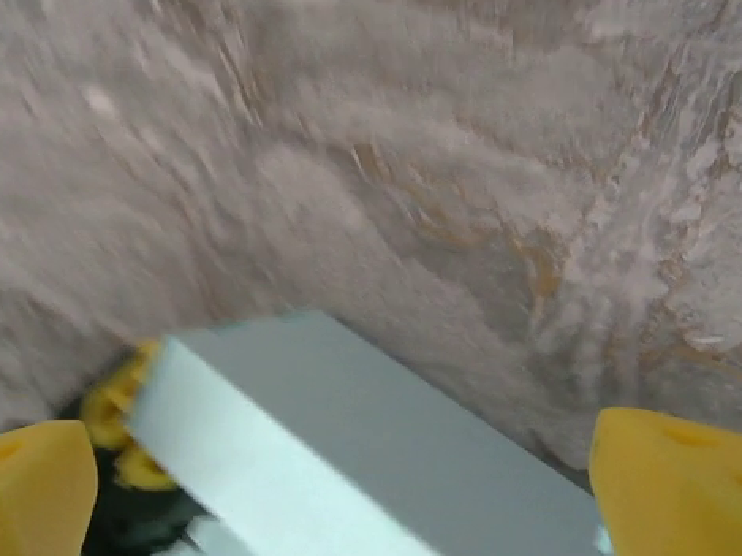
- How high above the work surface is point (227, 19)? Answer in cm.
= 0.0
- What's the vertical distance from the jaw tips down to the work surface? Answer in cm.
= 19.1
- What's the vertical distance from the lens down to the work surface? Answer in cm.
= 28.0
